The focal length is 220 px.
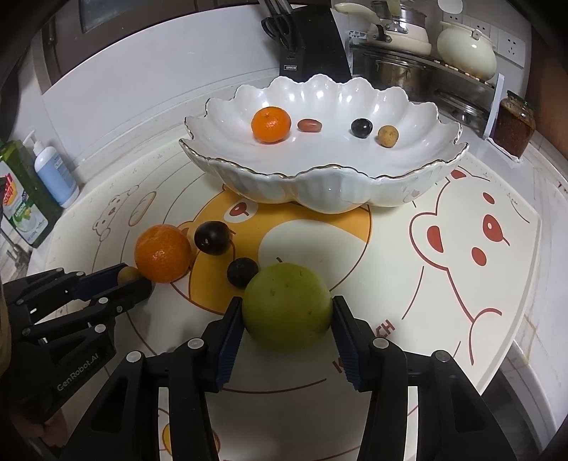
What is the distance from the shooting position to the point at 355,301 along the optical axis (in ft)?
0.439

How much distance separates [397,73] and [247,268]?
0.549 meters

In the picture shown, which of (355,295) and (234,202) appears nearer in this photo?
(355,295)

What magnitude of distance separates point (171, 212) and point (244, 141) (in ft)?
0.403

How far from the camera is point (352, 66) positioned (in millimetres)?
429

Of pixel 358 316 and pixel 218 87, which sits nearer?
pixel 358 316

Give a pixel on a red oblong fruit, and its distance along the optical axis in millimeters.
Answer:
[310, 125], 247 millimeters

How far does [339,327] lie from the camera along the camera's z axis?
9.4 cm

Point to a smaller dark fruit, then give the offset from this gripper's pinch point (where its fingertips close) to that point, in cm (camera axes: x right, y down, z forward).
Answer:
(242, 271), offset (-3.0, -1.8, 1.1)

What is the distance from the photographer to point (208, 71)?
0.336 m

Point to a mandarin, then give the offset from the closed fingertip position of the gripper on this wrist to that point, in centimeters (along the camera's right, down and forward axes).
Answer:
[271,125], offset (-1.9, -17.1, 9.3)

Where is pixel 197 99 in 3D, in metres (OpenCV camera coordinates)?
(-0.187, -0.303, 0.358)

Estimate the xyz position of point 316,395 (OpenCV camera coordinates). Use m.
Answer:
(0.016, 0.085, 0.101)

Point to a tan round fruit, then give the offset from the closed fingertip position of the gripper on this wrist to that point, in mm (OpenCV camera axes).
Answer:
[388,135], offset (116, -161, 82)

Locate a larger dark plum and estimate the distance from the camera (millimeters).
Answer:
(213, 238), 150 millimeters

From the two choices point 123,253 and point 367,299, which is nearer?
point 367,299

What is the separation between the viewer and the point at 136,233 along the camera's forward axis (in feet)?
0.626

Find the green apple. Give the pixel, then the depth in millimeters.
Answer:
[287,305], 93 millimeters

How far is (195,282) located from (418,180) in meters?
0.166

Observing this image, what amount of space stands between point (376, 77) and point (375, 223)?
0.479 m

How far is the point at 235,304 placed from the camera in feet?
0.345

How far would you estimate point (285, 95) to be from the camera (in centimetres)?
26.9

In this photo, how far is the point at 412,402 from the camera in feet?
0.290
